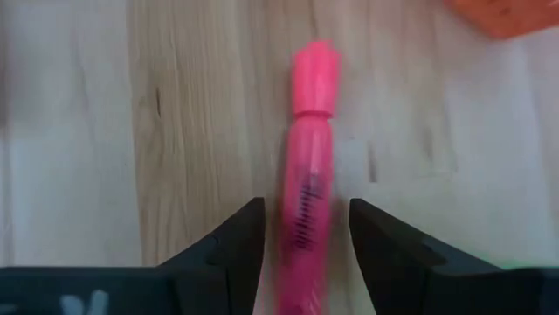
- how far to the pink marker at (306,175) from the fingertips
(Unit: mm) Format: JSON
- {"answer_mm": 16}
